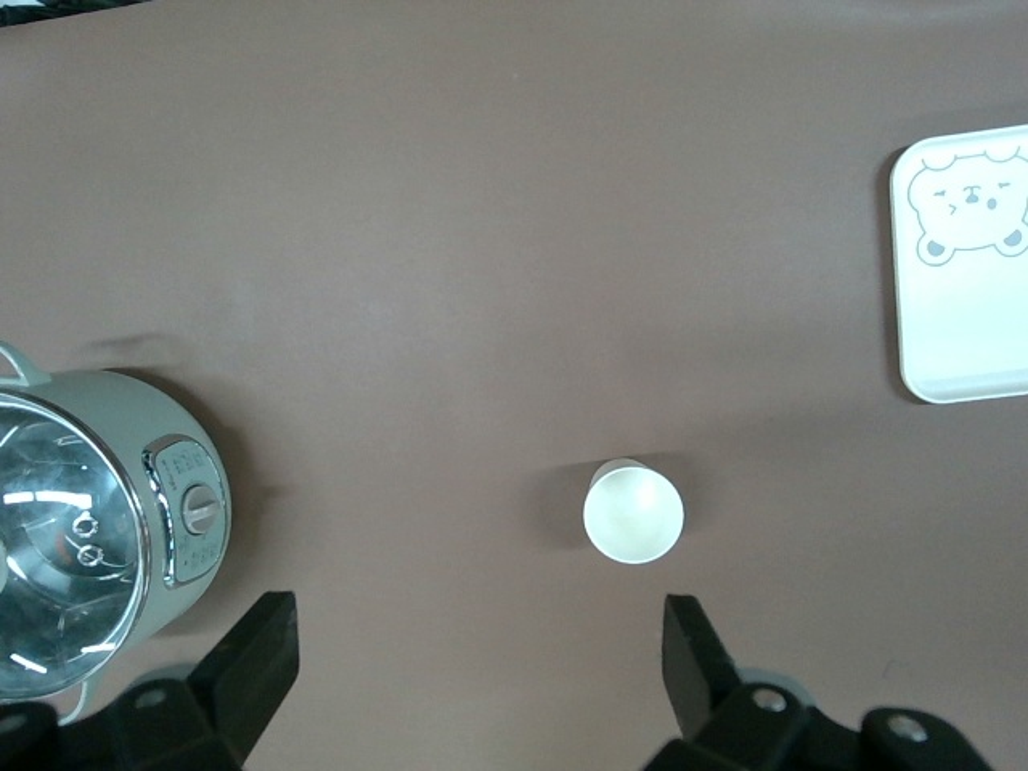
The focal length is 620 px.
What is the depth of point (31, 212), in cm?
57.0
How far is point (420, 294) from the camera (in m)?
0.56
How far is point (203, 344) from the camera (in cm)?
57.3
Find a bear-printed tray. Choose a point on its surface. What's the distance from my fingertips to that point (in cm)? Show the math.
Where the fingertips would meet: pixel (480, 627), depth: about 16.4 cm
Bear-printed tray: pixel (958, 185), depth: about 51.7 cm
Ahead = object depth - fingertip depth = 51.7 - 16.4 = 35.3 cm
Right of the fingertips: about 37.8 cm
Down from the fingertips: about -23.6 cm
Total distance = sqrt(ahead^2 + right^2 + down^2) = sqrt(35.3^2 + 37.8^2 + (-23.6)^2) = 56.8 cm
